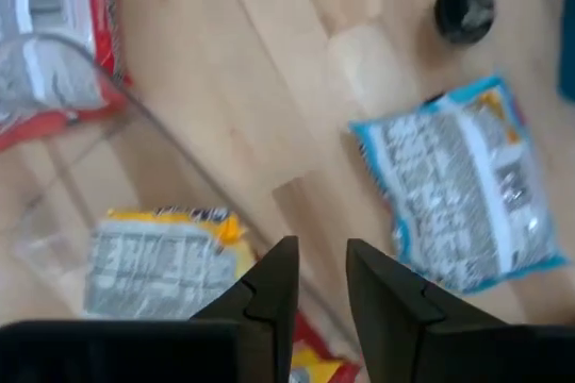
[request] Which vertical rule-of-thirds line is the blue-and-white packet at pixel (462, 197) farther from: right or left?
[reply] left
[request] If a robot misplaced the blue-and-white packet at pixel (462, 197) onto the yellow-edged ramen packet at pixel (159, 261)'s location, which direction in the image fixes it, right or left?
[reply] right
